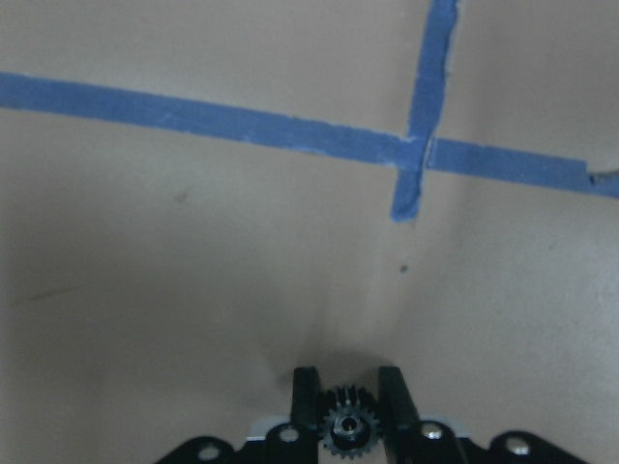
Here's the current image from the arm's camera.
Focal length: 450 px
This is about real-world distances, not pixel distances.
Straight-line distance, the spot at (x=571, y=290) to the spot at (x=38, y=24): 188 mm.
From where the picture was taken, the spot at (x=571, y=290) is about 152 mm away.
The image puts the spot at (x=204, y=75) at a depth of 135 mm.
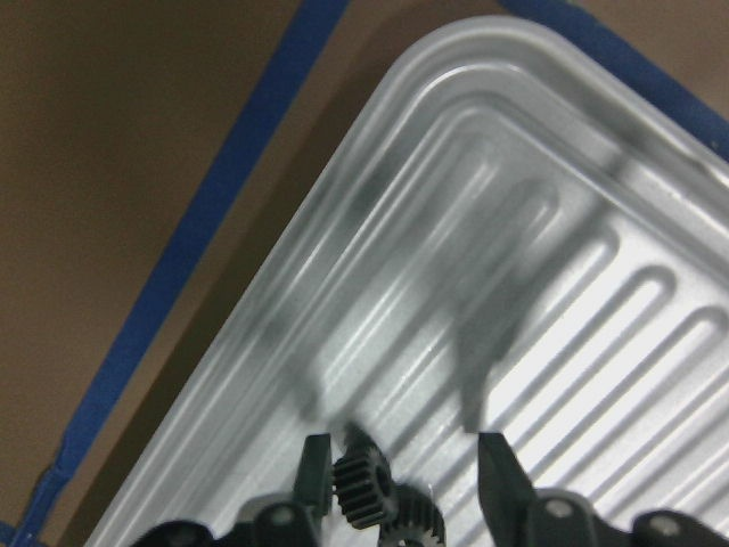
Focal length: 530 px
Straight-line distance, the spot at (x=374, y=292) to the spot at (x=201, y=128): 64 mm.
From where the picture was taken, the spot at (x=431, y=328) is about 153 mm away.
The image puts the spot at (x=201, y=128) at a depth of 141 mm.
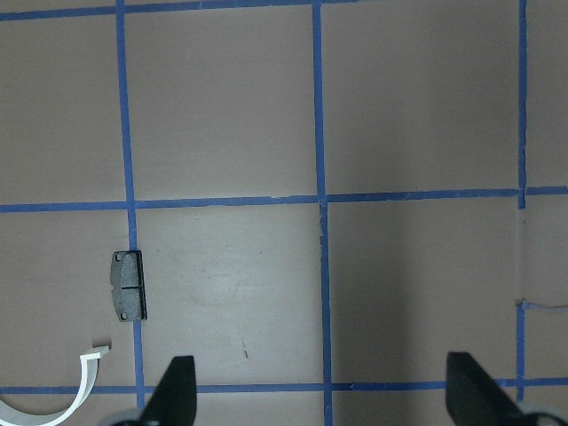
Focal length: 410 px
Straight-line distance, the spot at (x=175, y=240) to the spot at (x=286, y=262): 142 mm.
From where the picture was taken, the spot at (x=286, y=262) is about 516 mm away.
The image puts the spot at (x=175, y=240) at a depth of 519 mm.
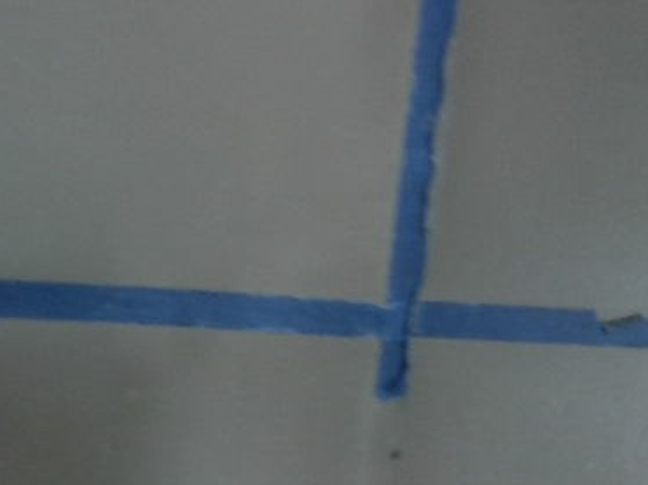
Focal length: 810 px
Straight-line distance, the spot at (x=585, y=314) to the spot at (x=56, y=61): 156 mm.
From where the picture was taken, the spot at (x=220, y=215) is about 208 mm away.
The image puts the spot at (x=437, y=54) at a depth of 216 mm.
